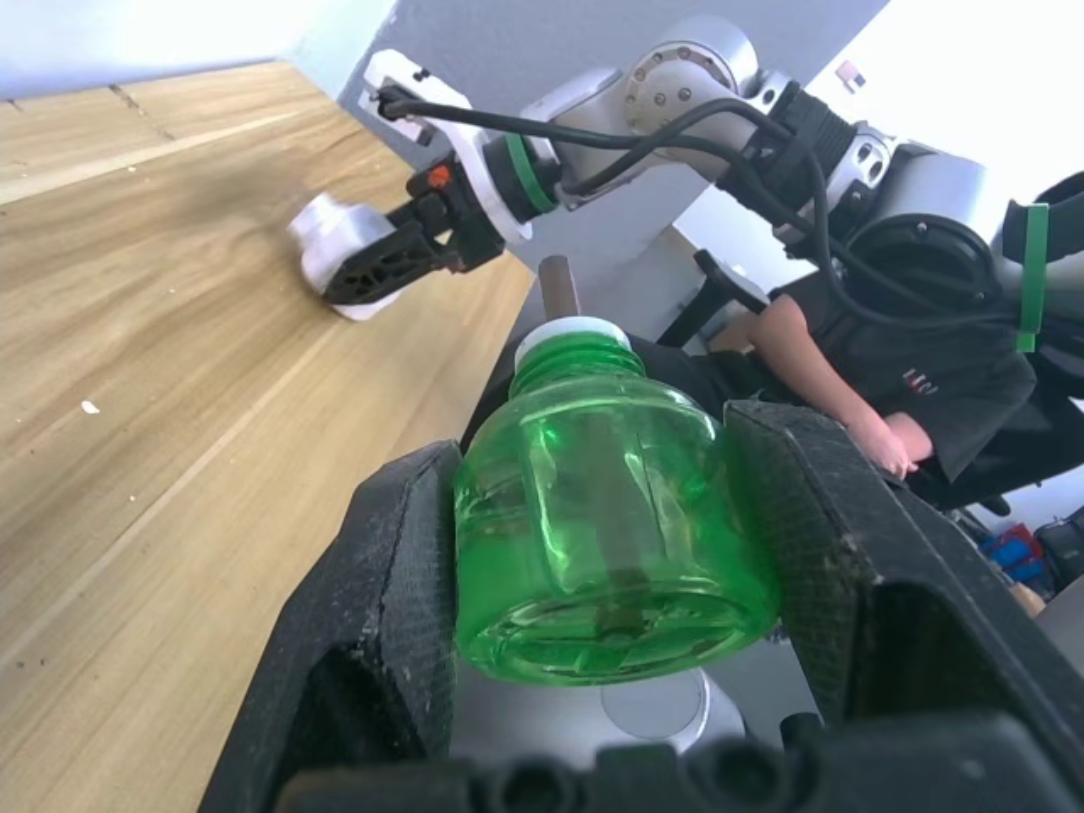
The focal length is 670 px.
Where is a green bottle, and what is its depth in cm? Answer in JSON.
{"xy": [612, 568], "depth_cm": 7.2}
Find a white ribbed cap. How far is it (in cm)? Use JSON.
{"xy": [566, 326], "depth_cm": 11.6}
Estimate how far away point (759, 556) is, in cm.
7.8
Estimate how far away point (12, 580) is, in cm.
21.5
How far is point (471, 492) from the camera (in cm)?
8.6
